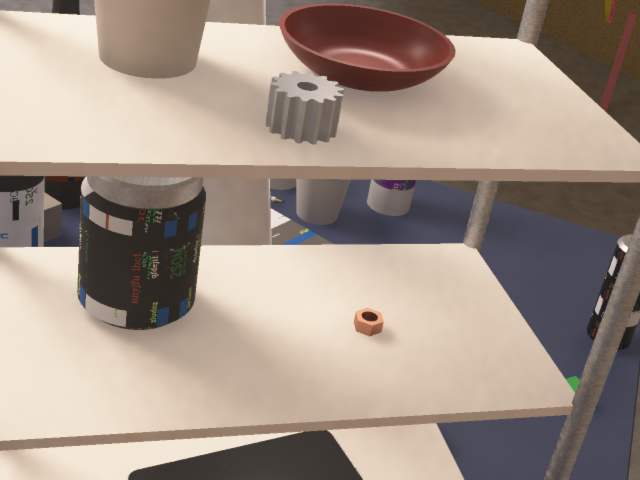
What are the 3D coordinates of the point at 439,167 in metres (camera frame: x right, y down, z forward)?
(0.056, -0.034, 0.486)

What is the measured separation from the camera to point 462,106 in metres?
0.553

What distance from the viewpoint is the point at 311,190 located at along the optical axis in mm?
1333

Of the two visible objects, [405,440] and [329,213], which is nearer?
[405,440]

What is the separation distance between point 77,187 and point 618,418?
2.295 ft

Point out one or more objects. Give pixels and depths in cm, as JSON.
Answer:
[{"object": "gear", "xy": [304, 107], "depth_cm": 47.5}, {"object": "bowl", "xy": [365, 46], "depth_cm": 59.2}]

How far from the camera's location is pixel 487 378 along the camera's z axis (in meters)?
0.610

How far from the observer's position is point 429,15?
5.011m

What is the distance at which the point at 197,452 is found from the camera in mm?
741

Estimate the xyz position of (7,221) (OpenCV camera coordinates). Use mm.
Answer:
(-316, -19, 1045)

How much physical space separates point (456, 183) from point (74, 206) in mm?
2352

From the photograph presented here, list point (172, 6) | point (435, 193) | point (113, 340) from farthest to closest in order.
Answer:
1. point (435, 193)
2. point (113, 340)
3. point (172, 6)

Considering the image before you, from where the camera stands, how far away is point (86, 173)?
44.1cm

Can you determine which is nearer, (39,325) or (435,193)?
(39,325)

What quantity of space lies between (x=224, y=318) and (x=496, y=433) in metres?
0.522

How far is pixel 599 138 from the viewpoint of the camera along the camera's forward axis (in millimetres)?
544

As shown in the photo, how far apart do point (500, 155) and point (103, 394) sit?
0.241m

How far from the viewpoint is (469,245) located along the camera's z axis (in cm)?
73.7
